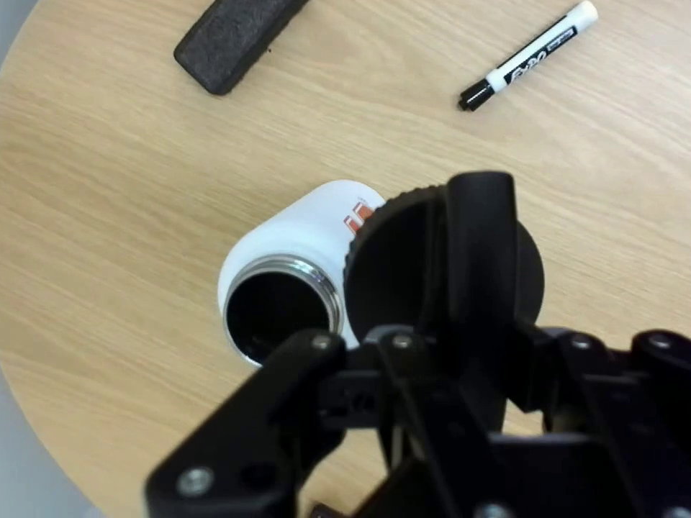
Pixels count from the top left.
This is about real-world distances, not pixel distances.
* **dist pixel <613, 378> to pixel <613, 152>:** 39.1 cm
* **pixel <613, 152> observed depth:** 43.8 cm
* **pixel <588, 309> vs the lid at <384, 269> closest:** the lid at <384, 269>
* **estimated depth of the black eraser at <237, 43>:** 43.0 cm
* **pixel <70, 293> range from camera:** 54.9 cm
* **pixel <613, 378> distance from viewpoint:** 10.5 cm
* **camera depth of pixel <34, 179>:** 51.9 cm
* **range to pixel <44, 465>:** 76.3 cm
